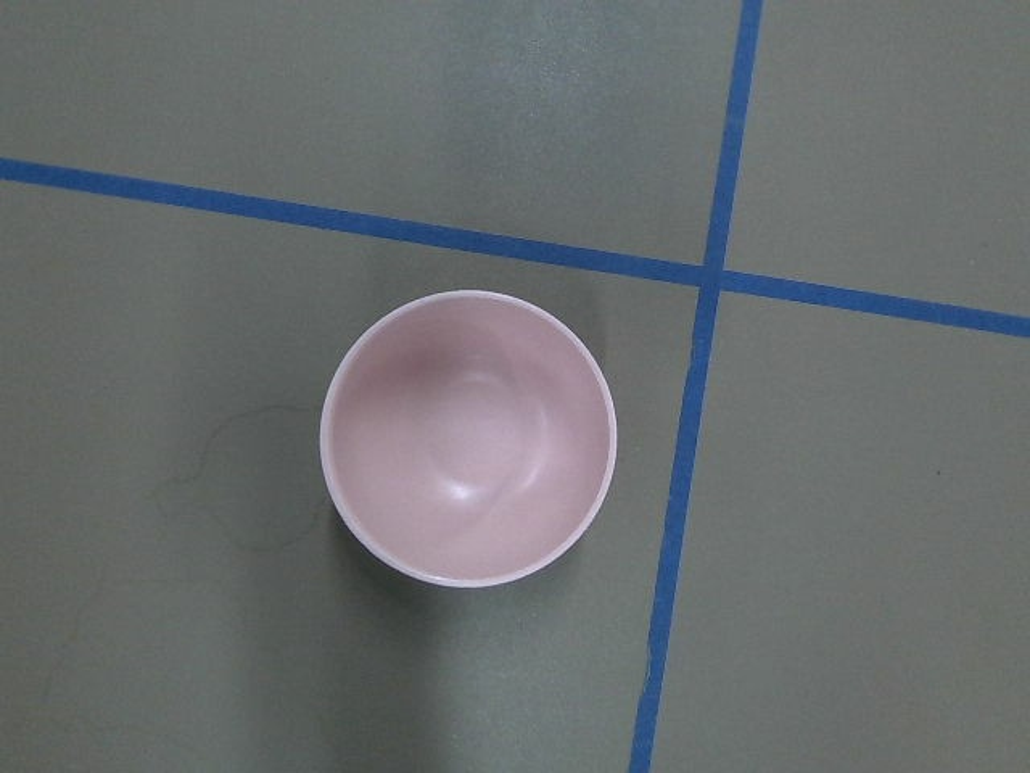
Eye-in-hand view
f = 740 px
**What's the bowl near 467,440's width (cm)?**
12.2 cm

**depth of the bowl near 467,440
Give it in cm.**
36.2 cm

